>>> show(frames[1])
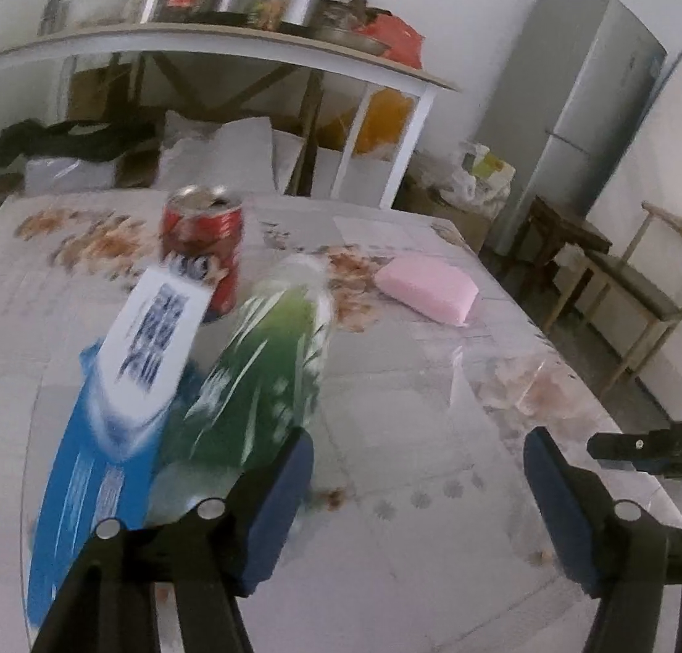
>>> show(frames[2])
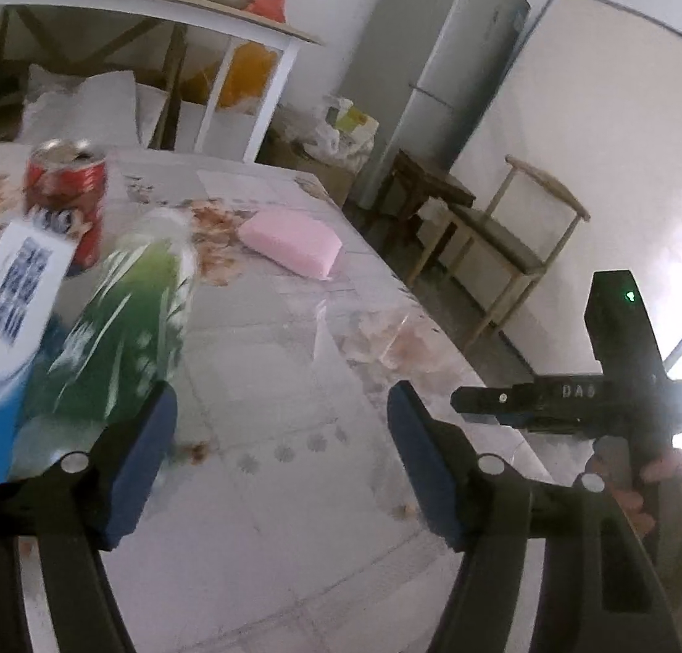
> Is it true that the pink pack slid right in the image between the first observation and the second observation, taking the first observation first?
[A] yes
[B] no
[B]
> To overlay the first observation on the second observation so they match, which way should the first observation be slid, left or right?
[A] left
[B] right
[A]
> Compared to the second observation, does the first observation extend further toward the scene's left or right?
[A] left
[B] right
[A]
